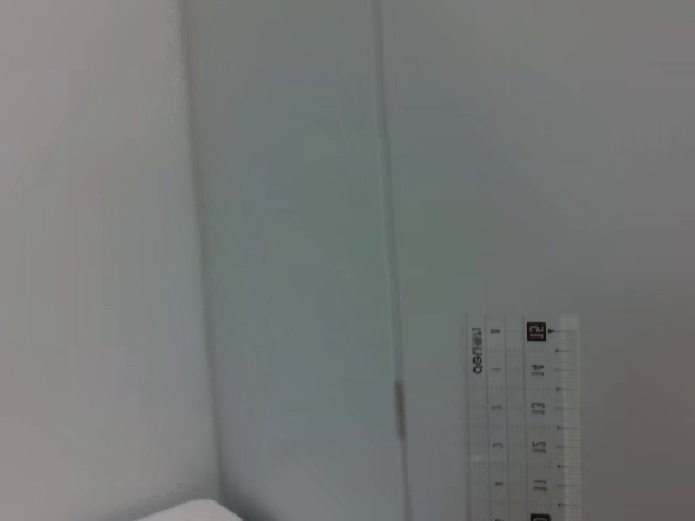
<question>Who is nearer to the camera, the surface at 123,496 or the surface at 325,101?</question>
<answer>The surface at 325,101</answer>
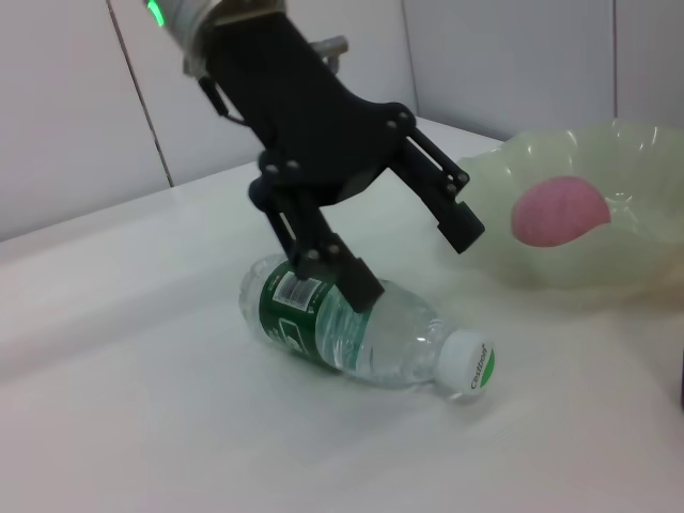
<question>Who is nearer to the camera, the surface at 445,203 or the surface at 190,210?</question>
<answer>The surface at 445,203</answer>
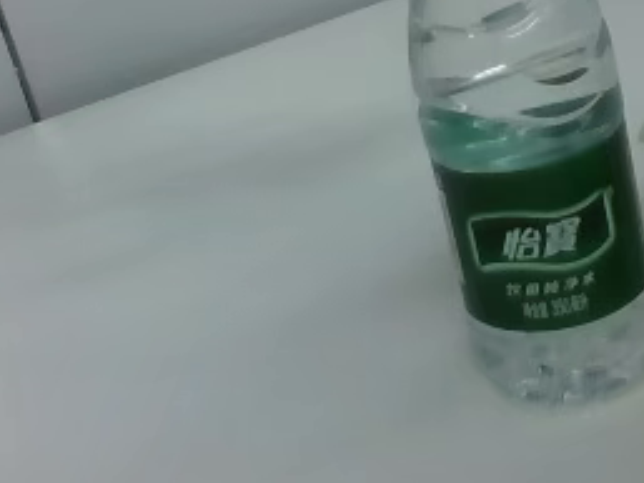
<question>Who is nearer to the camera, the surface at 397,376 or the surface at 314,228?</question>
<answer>The surface at 397,376</answer>
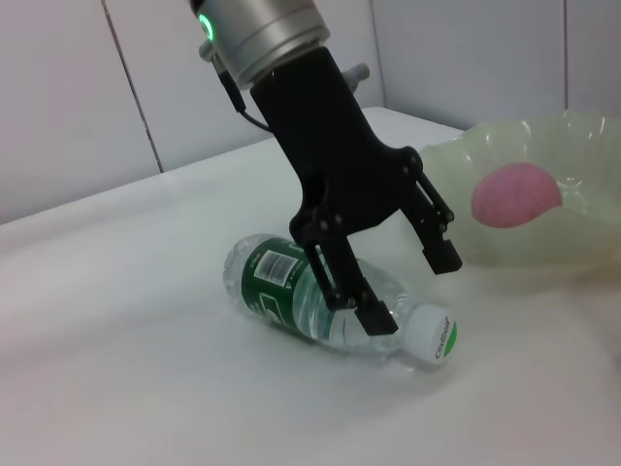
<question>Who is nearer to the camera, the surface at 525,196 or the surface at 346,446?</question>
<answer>The surface at 346,446</answer>
